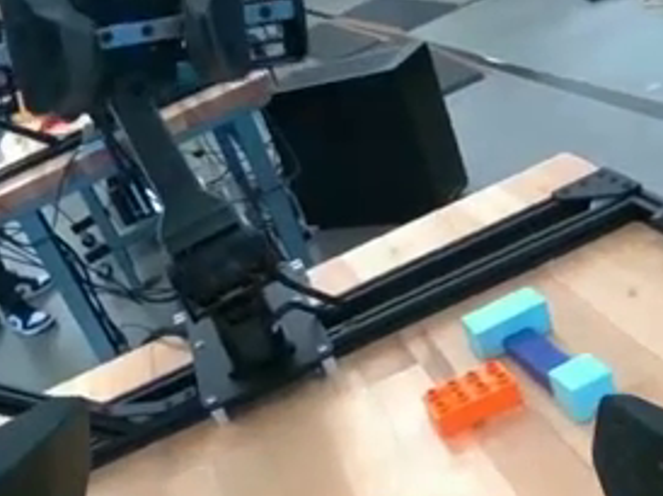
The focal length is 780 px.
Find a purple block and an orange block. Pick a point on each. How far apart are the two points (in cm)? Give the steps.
Purple block: pixel (533, 352), depth ≈ 58.3 cm
Orange block: pixel (473, 398), depth ≈ 56.2 cm
Difference in the image plane ≈ 6.0 cm
Depth difference = 58.3 - 56.2 = 2.1 cm
Straight-line distance = √(difference in the image plane² + depth difference²) = √(6.0² + 2.1²) = 6.4 cm
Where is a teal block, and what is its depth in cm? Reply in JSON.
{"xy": [581, 381], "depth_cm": 51.5}
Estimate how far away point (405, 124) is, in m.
2.514
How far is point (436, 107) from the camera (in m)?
2.634
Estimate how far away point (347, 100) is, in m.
2.584
